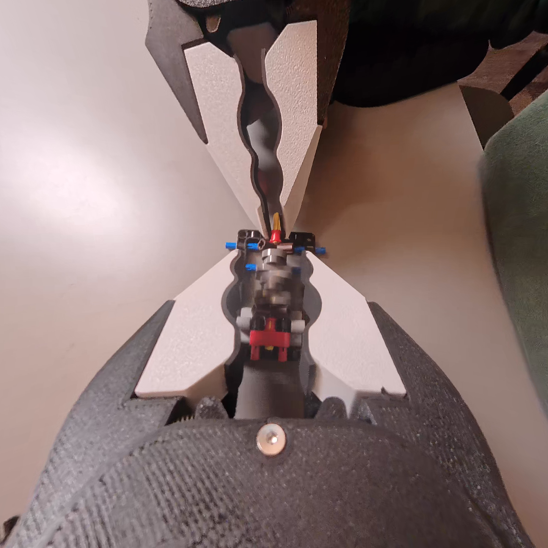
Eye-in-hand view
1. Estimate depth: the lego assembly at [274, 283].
Approximately 0.139 m
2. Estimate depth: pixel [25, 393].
Approximately 0.144 m
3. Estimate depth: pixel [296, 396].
Approximately 0.153 m
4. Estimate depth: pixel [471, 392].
Approximately 0.160 m
